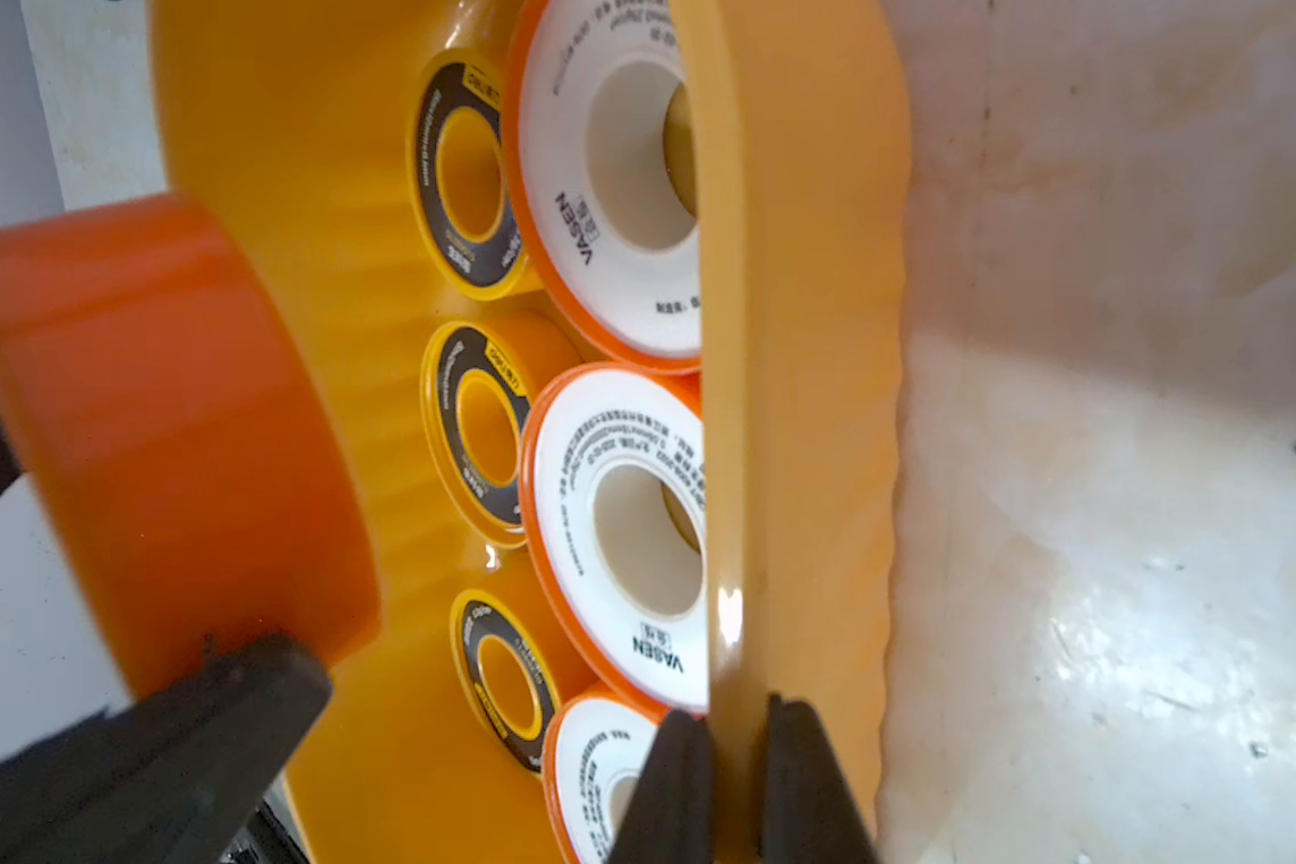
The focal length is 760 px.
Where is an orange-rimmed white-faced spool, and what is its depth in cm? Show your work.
Position in the image: (147, 438)
Endpoints: (64, 214), (268, 633)
Size in the image = sqrt((268 - 64)^2 + (633 - 214)^2) = 466 px
True size: about 5.5 cm
Distance from the camera = focal length * true size / size in the image = 760 * 5.5 / 466 = 9.0 cm
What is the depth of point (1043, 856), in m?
0.141
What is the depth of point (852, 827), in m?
0.073
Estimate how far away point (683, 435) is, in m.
0.143
